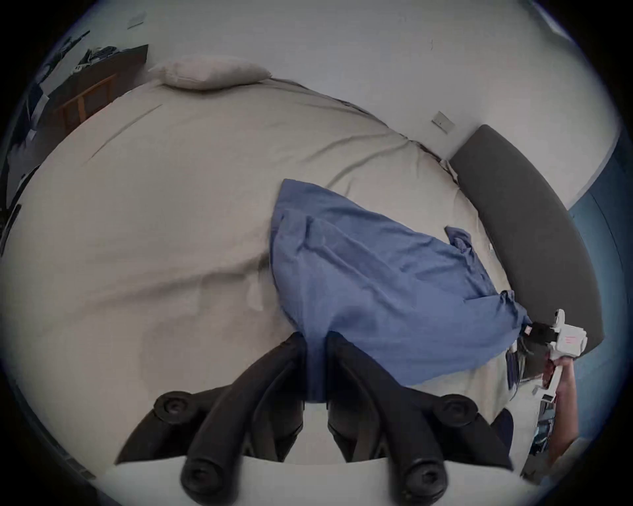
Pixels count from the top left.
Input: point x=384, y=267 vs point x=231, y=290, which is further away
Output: point x=384, y=267
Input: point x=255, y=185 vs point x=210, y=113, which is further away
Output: point x=210, y=113
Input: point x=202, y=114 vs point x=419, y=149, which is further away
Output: point x=419, y=149
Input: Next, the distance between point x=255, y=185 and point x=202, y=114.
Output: about 333 mm
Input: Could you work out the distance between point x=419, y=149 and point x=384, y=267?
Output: about 1115 mm
